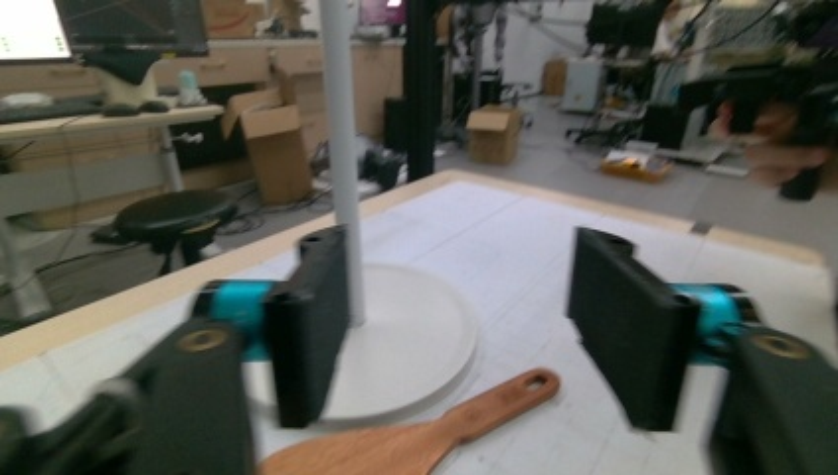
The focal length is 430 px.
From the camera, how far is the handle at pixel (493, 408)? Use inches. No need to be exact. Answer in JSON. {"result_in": 11}
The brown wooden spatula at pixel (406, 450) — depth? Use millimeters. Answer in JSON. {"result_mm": 263}
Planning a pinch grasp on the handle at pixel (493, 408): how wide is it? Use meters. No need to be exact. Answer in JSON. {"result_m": 0.02}
